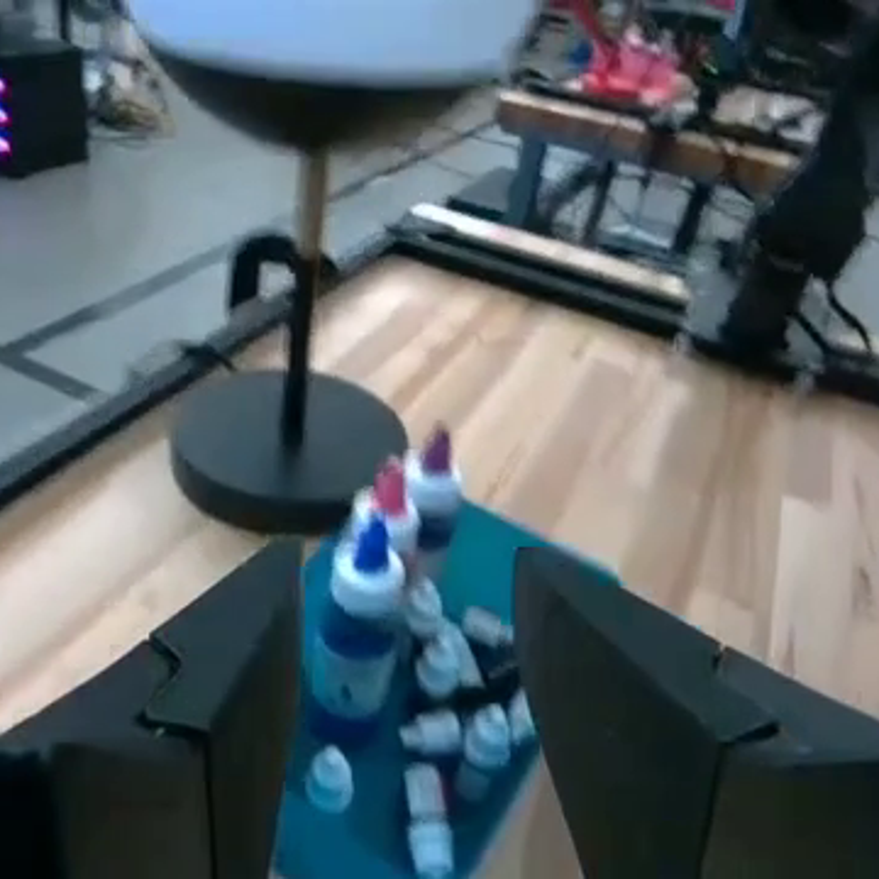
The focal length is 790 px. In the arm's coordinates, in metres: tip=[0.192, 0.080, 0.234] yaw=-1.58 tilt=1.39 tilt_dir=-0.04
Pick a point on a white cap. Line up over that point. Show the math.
White cap: at (330, 780)
Where the gripper would land: below the picture
Gap right in the picture ≈ 0.005 m
Gap up in the picture ≈ 0.105 m
Picture right, in the arm's axes = (cos(yaw), sin(yaw)) = (cos(-1.58), sin(-1.58)) = (-0.009, -1.000)
Picture up, in the arm's axes = (-sin(yaw), cos(yaw)) = (1.000, -0.009)
Move = gap right × picture right + gap up × picture up = 0.005 × (-0.009, -1.000) + 0.105 × (1.000, -0.009) = (0.105, -0.006) m
New position = tip + move = (0.192, 0.080) + (0.105, -0.006) = (0.297, 0.074) m
Distance to move = √(0.105² + (-0.006)²) = 0.105 m
Lined up already (within 0.02 m)? 0.105 ≥ 0.02, so no
